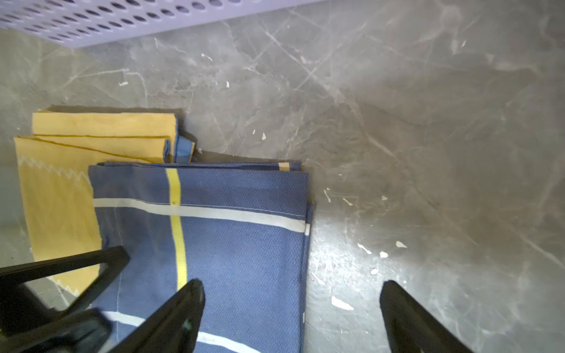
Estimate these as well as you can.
How distant is the blue striped cloth located at (x=212, y=222) from the gripper fingertips in centimeters? Leave out the unit. 9.9
